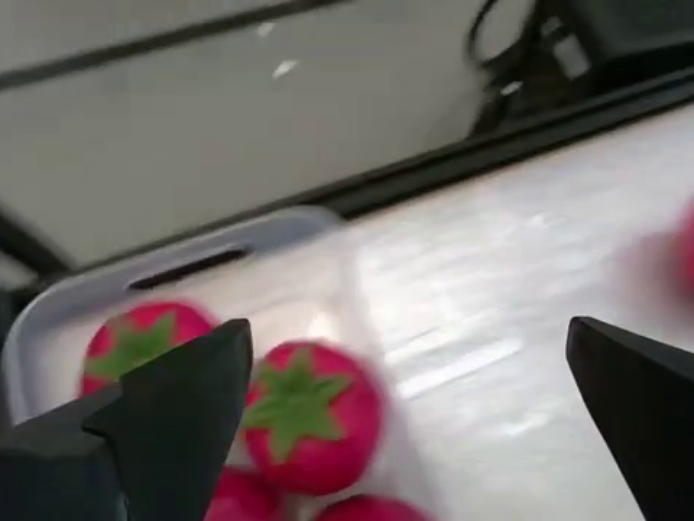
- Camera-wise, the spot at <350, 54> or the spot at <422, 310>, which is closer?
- the spot at <422, 310>
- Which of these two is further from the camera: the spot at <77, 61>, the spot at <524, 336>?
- the spot at <77, 61>
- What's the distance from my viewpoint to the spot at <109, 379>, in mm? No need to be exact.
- ~190 mm
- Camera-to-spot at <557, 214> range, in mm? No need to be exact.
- ~299 mm
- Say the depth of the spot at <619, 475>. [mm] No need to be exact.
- ~241 mm
